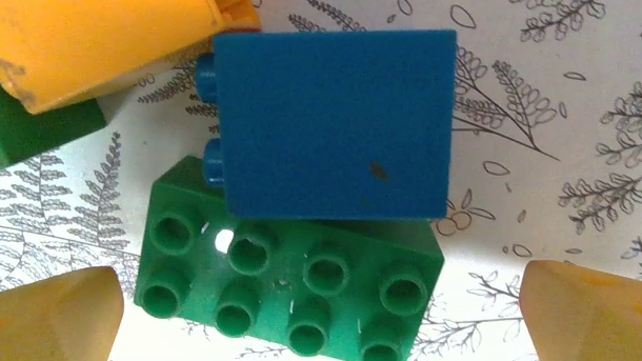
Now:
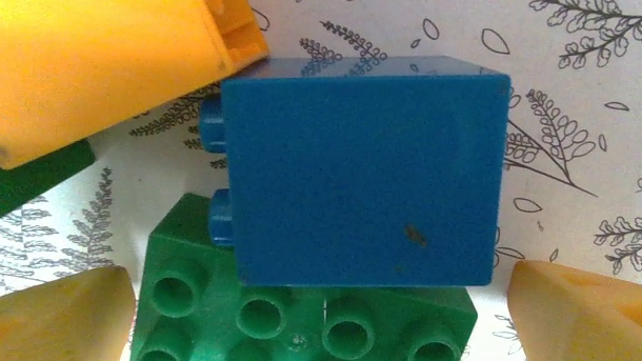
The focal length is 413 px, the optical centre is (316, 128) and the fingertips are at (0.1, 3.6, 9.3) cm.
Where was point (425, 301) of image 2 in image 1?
[396, 245]
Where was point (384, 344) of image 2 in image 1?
[360, 284]
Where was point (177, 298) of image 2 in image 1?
[176, 240]
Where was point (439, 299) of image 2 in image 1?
[408, 244]
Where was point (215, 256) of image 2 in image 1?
[209, 202]
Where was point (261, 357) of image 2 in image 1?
[250, 297]
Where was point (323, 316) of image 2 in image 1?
[305, 258]
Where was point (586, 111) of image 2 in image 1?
[547, 80]
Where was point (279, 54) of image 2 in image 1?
[269, 28]
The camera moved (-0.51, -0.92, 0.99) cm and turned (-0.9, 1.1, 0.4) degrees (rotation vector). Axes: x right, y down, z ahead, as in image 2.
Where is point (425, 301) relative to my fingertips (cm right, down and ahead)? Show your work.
Same point in image 1: (396, 245)
Lens distortion: small
With the camera's turn undone = (396, 245) rotated by (0.9, -1.1, -0.4) degrees = (388, 237)
Shift in y = 237 − 301 = -64 px
Pixels from centre = 237 − 128 = 109 px
Depth = (focal length × move down − pixels from centre × move ahead) ÷ shift = (413 × (-0.92) − 109 × 0.99) ÷ (-64) = (-379.96 − 107.91) ÷ (-64) = -487.87 ÷ (-64) = 7.6 cm
Right of the camera = (x − centre x) × depth ÷ focal length = (425 − 316) × 7.6 ÷ 413 = 2.0 cm
Down from the camera = (y − centre y) × depth ÷ focal length = (301 − 128) × 7.6 ÷ 413 = 3.2 cm
From the fingertips = (right, down, depth) − fingertips = (2.0, 3.2, 7.6) − (0.1, 3.6, 9.3) = (1.9, -0.4, -1.7) cm
If I closed now, would that point be between the fingertips? yes
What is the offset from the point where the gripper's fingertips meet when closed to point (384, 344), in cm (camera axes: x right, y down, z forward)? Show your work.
Same point in image 1: (360, 284)
Lens distortion: small
With the camera's turn undone = (360, 284) rotated by (0.9, -1.1, -0.4) degrees = (353, 276)
Shift in y = 276 − 344 = -68 px
Pixels from centre = 276 − 128 = 148 px
Depth = (focal length × move down − pixels from centre × move ahead) ÷ shift = (413 × (-0.92) − 148 × 0.99) ÷ (-68) = (-379.96 − 146.52) ÷ (-68) = -526.48 ÷ (-68) = 7.7 cm
Right of the camera = (x − centre x) × depth ÷ focal length = (384 − 316) × 7.7 ÷ 413 = 1.3 cm
Down from the camera = (y − centre y) × depth ÷ focal length = (344 − 128) × 7.7 ÷ 413 = 4.0 cm
From the fingertips = (right, down, depth) − fingertips = (1.3, 4.0, 7.7) − (0.1, 3.6, 9.3) = (1.2, 0.4, -1.6) cm
If I closed now, would that point be between the fingertips? yes
